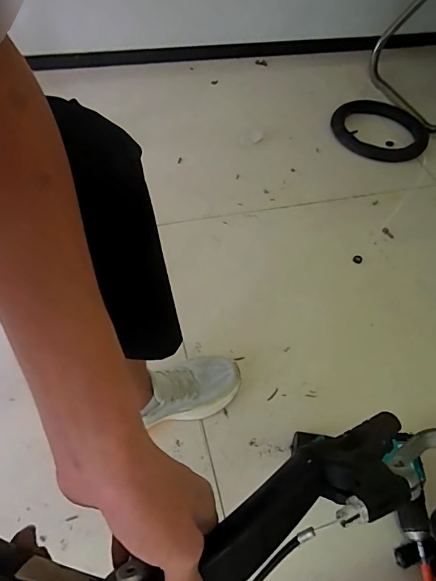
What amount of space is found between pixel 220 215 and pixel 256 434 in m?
0.537

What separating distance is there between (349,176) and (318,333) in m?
0.513

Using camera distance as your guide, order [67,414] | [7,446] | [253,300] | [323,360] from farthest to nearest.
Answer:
[253,300], [323,360], [7,446], [67,414]

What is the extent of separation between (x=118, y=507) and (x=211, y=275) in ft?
2.258

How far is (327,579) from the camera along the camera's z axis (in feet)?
1.866

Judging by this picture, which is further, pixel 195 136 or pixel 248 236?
pixel 195 136

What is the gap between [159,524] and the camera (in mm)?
199

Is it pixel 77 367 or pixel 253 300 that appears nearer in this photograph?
pixel 77 367

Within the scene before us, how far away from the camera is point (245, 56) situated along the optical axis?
142.8cm

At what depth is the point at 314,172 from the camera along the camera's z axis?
107.3 cm

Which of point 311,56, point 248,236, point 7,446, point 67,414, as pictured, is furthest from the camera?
point 311,56

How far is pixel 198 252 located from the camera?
2.927ft

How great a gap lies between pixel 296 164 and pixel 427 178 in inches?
15.70

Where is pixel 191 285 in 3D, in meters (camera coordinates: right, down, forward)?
(-0.055, -0.010, 0.840)

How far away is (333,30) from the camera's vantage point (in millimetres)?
1391

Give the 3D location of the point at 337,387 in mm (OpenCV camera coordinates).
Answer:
(222, 180, 735)

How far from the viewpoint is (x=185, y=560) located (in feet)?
0.671

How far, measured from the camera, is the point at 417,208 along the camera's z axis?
103.0 cm

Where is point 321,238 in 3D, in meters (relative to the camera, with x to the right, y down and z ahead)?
(0.257, -0.129, 0.979)

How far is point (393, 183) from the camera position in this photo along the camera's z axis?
1100mm

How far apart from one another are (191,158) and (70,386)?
0.993 meters

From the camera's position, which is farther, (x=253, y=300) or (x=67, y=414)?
(x=253, y=300)

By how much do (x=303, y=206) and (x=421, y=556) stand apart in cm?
76.0
